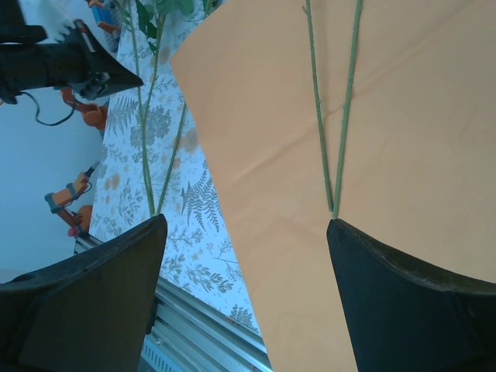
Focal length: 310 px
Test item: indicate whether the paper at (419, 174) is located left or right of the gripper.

Right.

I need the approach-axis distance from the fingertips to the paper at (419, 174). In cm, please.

11.8 cm.

